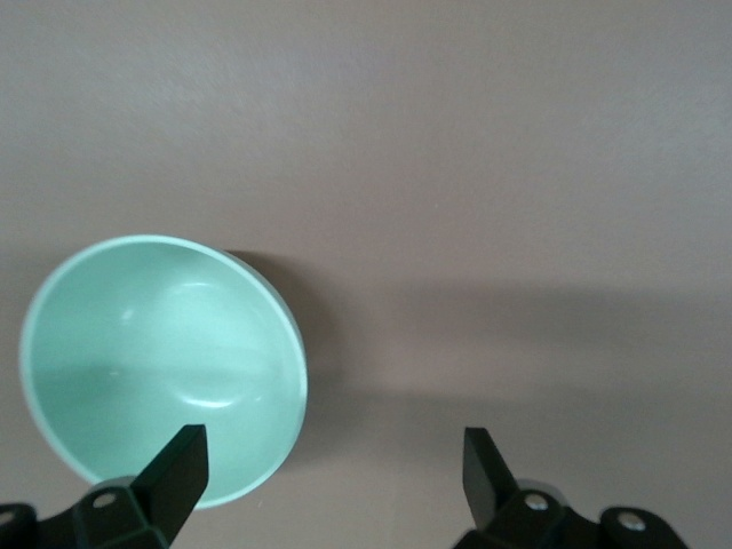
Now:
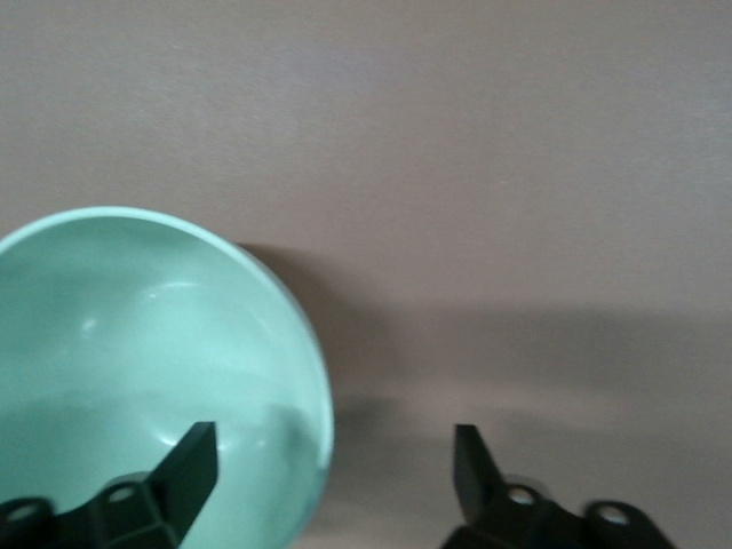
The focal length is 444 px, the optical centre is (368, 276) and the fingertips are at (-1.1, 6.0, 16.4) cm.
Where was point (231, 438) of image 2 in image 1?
[235, 397]
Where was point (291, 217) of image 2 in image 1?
[278, 232]
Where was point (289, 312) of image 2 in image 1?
[278, 305]
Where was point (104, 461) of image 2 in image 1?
[140, 415]
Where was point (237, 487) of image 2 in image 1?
[241, 432]
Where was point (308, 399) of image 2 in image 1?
[291, 369]
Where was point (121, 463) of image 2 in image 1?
[153, 418]
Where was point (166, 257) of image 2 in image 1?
[183, 264]
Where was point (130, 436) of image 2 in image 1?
[159, 396]
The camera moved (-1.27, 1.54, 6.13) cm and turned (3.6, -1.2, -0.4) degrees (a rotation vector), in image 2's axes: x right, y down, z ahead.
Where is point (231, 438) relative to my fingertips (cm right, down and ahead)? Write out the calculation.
Same point in image 1: (235, 397)
Lens distortion: small
Corrected for the turn = (235, 397) rotated by (-3.6, 1.2, 0.4) degrees = (242, 426)
Parallax in y = 426 - 438 = -12 px
Pixels from centre = 426 - 276 = 150 px
Depth = (focal length * move down - pixels from centre * move ahead) / parallax = (444 * 1.54 - 150 * 6.13) / (-12) = (683.76 - 919.5) / (-12) = -235.74 / (-12) = 19.6 cm
Right of the camera = (x - centre x) * depth / focal length = (231 - 368) * 19.6 / 444 = -6.0 cm
Down from the camera = (y - centre y) * depth / focal length = (438 - 276) * 19.6 / 444 = 7.2 cm
Offset = (right, down, depth) - fingertips = (-6.0, 7.2, 19.6) - (-1.1, 6.0, 16.4) = (-4.9, 1.2, 3.2) cm
Between the fingers? no
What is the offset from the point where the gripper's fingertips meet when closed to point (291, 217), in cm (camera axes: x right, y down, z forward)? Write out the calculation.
Same point in image 1: (278, 232)
Lens distortion: small
Corrected for the turn = (278, 232) rotated by (-3.6, 1.2, 0.4) degrees = (288, 260)
Parallax in y = 260 - 217 = 43 px
Pixels from centre = 260 - 276 = -16 px
Depth = (focal length * move down - pixels from centre * move ahead) / parallax = (444 * 1.54 - (-16) * 6.13) / 43 = (683.76 - (-98.08)) / 43 = 781.84 / 43 = 18.2 cm
Right of the camera = (x - centre x) * depth / focal length = (291 - 368) * 18.2 / 444 = -3.2 cm
Down from the camera = (y - centre y) * depth / focal length = (217 - 276) * 18.2 / 444 = -2.4 cm
Offset = (right, down, depth) - fingertips = (-3.2, -2.4, 18.2) - (-1.1, 6.0, 16.4) = (-2.1, -8.4, 1.8) cm
Between the fingers? no
